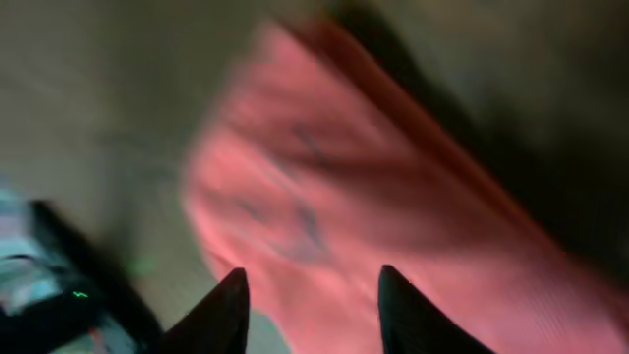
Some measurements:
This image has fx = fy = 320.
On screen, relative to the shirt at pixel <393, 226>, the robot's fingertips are lower.
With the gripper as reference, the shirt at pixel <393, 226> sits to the right.
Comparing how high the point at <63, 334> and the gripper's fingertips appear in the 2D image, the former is lower.
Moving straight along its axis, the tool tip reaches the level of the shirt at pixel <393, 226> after 0.094 meters.
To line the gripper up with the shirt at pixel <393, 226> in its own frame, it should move 0.050 meters right and 0.039 meters down.
